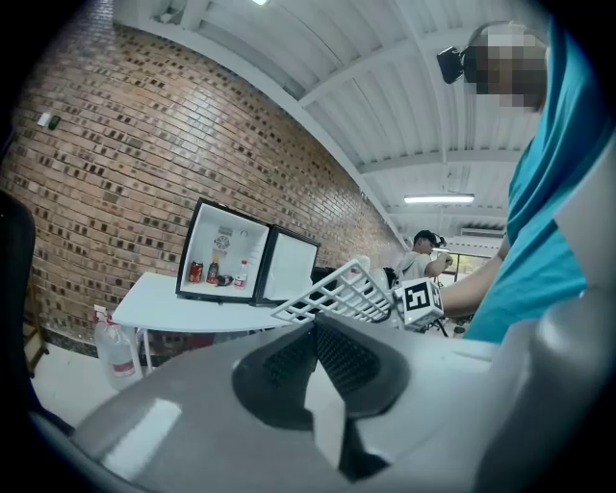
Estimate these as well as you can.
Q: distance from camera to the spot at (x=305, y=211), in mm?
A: 1449 mm
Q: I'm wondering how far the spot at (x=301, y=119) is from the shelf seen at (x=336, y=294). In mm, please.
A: 1769 mm
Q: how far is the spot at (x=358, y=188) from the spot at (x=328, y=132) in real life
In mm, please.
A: 952 mm
